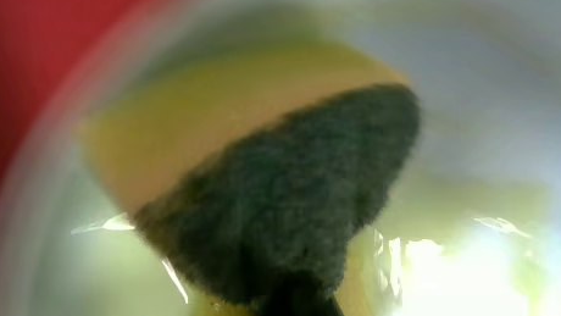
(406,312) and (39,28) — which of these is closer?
(39,28)

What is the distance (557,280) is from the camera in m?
0.121

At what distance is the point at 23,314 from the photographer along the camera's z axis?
0.096 m

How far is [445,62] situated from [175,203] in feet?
0.267

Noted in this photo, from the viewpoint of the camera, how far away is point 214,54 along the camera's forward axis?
0.095m

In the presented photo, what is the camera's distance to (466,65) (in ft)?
0.359

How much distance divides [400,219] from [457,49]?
0.166ft

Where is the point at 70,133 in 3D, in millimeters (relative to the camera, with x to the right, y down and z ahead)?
(-46, -5, 91)

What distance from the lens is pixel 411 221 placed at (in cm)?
11.4

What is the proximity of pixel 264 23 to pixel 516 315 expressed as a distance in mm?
124

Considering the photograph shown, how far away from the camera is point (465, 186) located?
117mm

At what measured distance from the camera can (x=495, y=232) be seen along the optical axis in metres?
0.121

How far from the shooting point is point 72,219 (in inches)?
3.75

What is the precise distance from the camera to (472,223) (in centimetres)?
11.9

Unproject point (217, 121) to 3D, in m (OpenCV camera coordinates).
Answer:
(-0.015, -0.009, 0.095)

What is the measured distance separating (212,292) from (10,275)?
4.6cm

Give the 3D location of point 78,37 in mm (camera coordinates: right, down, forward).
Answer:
(-43, -26, 87)

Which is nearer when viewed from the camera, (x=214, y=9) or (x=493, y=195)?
(x=214, y=9)

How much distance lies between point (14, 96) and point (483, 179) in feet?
0.406

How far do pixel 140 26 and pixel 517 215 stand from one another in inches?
4.79
